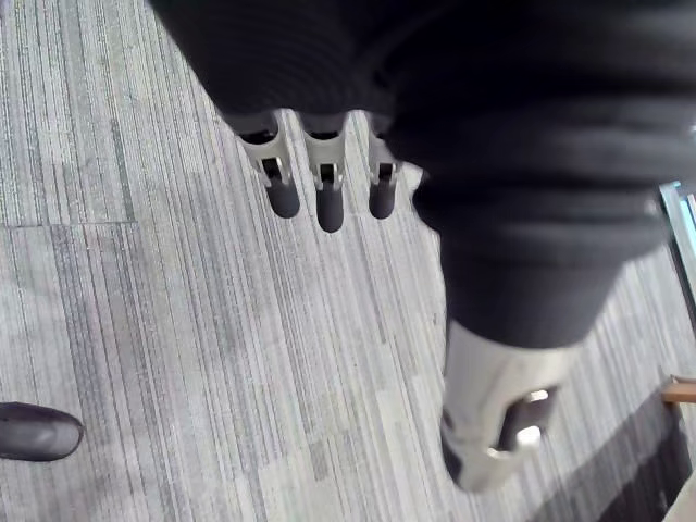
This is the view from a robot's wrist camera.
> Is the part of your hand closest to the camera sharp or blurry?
Somewhat blurry
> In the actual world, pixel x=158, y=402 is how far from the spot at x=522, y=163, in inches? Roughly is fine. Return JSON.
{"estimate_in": 24}
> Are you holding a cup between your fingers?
No, there is no cup between your fingers.
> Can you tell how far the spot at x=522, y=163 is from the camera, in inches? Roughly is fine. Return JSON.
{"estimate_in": 2}
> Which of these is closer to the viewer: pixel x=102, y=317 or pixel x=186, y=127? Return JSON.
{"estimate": "pixel x=102, y=317"}
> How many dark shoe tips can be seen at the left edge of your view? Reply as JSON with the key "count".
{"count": 1}
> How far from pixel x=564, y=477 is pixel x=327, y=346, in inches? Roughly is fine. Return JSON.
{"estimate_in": 39}
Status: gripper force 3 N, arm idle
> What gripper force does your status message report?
3 N
